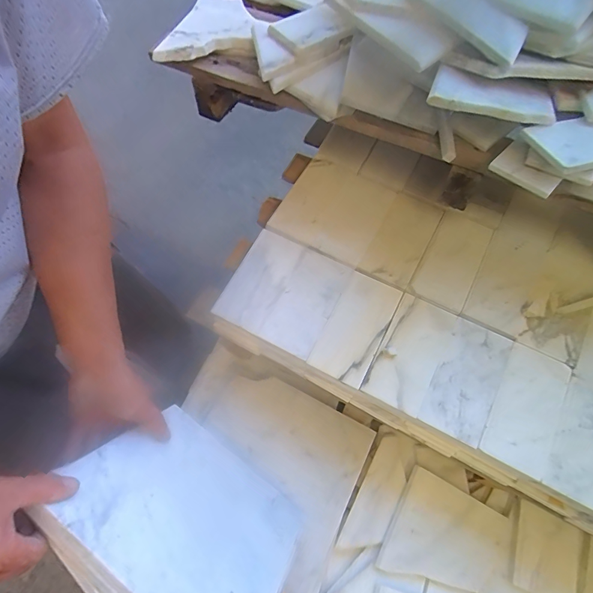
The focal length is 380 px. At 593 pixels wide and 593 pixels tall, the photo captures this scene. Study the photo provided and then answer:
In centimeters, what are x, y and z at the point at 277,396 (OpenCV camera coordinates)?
(-3.0, 16.0, 60.8)

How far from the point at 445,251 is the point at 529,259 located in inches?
4.66

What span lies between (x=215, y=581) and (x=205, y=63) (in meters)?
0.648

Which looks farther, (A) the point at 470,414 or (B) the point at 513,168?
(A) the point at 470,414

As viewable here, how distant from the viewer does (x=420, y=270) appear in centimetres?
53.6

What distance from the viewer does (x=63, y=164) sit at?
1.187 feet

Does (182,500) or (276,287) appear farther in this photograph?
(276,287)

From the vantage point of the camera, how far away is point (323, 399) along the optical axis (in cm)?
60.9

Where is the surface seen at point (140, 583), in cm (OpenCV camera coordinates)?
(-13.0, 23.9, 31.7)

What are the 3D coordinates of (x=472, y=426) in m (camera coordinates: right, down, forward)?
(0.214, 0.158, 0.464)

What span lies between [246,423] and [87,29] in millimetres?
504

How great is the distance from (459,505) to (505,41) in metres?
0.600

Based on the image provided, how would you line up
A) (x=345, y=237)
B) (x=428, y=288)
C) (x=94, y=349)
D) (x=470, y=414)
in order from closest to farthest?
(x=94, y=349) → (x=470, y=414) → (x=428, y=288) → (x=345, y=237)

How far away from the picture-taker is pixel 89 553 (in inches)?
12.44

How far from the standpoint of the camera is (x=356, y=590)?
1.635ft

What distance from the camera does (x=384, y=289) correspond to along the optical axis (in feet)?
1.753

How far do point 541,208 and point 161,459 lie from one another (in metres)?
0.616

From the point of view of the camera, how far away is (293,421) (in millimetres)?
590

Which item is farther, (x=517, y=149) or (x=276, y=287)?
(x=276, y=287)

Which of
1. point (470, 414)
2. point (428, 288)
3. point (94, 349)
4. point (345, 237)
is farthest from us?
point (345, 237)

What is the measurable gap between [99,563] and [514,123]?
590mm

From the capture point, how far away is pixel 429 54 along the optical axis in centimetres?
44.6

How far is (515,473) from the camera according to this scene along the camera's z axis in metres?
0.463
